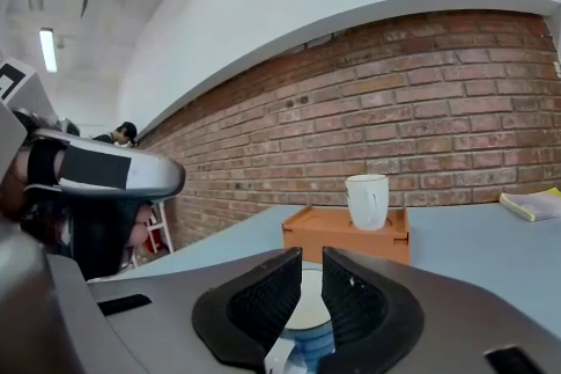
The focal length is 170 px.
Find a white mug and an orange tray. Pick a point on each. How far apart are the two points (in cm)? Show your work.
White mug: at (369, 202), depth ~ 26.5 cm
Orange tray: at (344, 232), depth ~ 28.1 cm
Gap across the image ~ 6.6 cm
Depth gap = 28.1 - 26.5 = 1.6 cm
Straight-line distance = sqrt(gap across the image**2 + depth gap**2) = sqrt(6.6**2 + 1.6**2) = 6.8 cm
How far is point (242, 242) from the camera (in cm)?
42.9
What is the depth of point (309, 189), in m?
0.71
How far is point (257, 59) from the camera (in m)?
0.69
